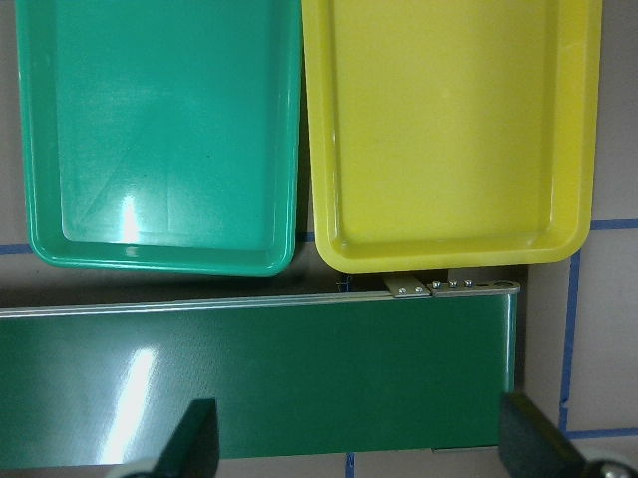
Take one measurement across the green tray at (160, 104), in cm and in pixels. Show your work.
True size ≈ 24.9 cm
Edges: (23, 137), (297, 137)
Size in the image = 297 - 23 = 274 px
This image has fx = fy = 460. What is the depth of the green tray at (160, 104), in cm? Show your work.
Depth = focal length · true size / size in the image = 460 · 24.9 / 274 = 41.8 cm
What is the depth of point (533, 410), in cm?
13.0
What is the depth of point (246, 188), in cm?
45.5
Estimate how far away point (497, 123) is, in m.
0.449
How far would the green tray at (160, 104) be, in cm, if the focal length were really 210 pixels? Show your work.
Depth = focal length · true size / size in the image = 210 · 24.9 / 274 = 19.1 cm
